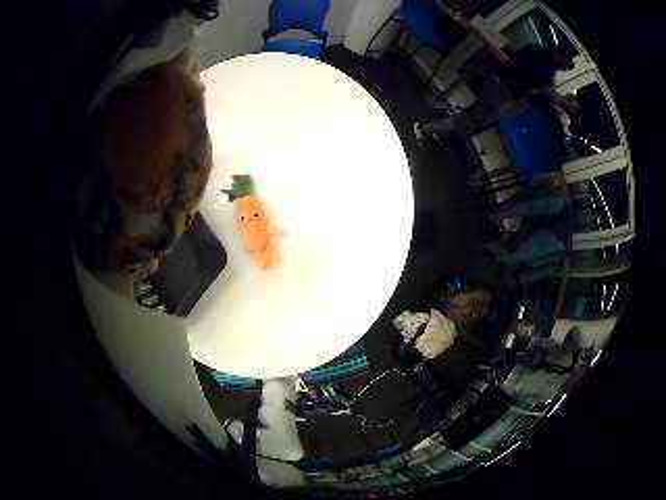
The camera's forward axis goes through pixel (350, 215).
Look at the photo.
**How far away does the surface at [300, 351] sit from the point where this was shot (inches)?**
It's 11.8in away.

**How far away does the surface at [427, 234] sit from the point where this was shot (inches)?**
It's 42.4in away.

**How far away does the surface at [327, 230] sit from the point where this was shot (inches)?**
It's 14.1in away.

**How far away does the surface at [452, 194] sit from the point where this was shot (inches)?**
It's 55.4in away.

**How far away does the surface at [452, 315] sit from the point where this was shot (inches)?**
It's 31.7in away.

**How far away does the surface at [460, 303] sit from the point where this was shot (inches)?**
It's 31.3in away.

